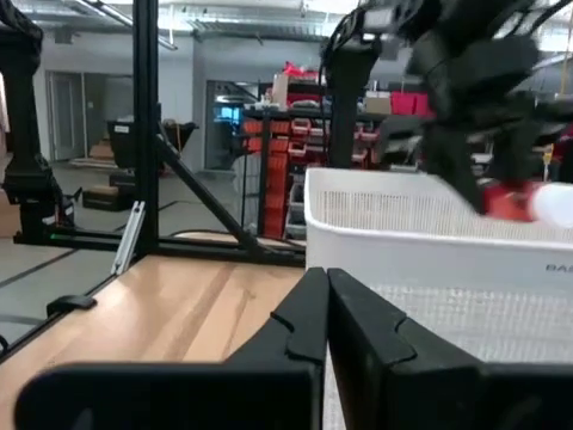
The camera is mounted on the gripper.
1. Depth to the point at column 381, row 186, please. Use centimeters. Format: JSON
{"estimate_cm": 41}
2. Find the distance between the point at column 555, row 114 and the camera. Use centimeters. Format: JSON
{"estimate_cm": 35}
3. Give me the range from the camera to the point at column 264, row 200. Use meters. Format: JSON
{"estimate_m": 2.65}
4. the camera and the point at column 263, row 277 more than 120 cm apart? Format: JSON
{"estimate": false}
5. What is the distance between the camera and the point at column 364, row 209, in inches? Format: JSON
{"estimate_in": 16}
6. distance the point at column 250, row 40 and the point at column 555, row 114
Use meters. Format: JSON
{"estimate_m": 5.24}
